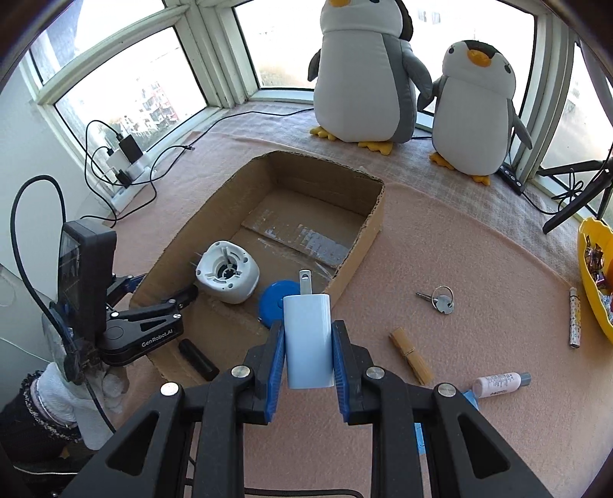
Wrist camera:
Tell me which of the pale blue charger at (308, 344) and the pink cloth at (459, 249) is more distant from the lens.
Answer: the pink cloth
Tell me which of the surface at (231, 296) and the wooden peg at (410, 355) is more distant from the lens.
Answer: the surface at (231, 296)
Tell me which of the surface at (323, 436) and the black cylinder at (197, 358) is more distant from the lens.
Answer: the black cylinder at (197, 358)
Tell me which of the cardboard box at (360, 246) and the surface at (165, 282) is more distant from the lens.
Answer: the surface at (165, 282)
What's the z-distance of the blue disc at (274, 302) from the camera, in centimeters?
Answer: approx. 22.2 cm
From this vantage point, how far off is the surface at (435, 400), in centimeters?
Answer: approx. 6.0 cm
